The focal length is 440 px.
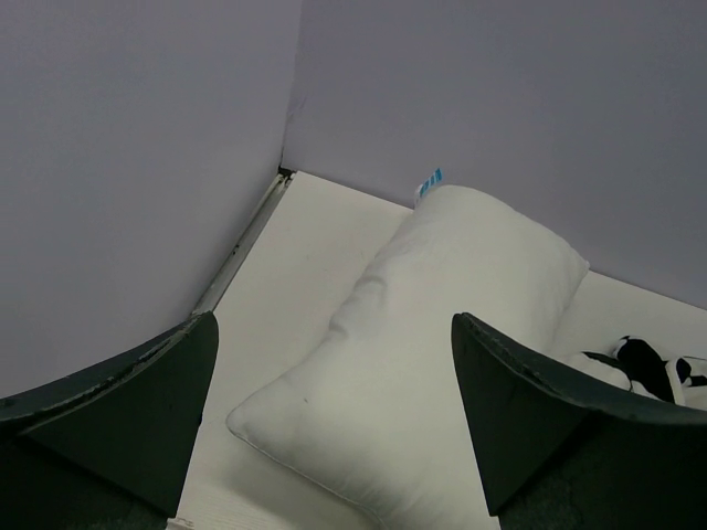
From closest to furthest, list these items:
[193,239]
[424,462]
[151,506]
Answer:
[151,506] → [424,462] → [193,239]

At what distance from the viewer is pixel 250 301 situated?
698 mm

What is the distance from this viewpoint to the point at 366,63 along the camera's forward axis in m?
0.771

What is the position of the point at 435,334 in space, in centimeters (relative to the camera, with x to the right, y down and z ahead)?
(9.7, 7.4, 50.0)

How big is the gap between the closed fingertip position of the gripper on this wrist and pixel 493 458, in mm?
65

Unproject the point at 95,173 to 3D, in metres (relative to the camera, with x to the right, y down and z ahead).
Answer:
(-0.225, -0.084, 0.378)

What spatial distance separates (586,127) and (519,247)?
0.939ft

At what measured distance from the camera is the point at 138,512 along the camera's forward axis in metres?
0.094

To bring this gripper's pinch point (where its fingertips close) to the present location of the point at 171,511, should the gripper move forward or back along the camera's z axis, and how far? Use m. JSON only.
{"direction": "back", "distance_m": 0.038}

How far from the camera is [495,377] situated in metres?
0.106

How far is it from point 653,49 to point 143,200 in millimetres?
749

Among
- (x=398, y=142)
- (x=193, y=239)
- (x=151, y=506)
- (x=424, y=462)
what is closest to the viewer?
(x=151, y=506)

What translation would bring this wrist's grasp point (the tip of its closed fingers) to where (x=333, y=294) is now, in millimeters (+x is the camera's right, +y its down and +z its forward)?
(-26, 24, 596)

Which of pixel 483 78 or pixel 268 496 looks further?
pixel 483 78

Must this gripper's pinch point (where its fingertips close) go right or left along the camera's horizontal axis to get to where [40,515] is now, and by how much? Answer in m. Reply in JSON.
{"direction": "left", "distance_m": 0.044}

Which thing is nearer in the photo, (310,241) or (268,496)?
(268,496)

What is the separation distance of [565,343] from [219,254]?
644mm

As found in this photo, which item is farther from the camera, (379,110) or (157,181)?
(379,110)

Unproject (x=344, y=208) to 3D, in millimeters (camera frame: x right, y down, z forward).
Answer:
(-15, -128, 904)

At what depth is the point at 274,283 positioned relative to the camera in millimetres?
733

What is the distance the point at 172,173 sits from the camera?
0.509 meters

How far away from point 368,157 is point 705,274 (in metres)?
0.743

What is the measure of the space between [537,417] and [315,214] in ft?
2.645

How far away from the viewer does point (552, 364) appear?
0.096m

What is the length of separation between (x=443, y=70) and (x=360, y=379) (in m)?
0.567

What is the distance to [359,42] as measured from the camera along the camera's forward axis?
2.457 feet

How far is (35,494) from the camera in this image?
65mm
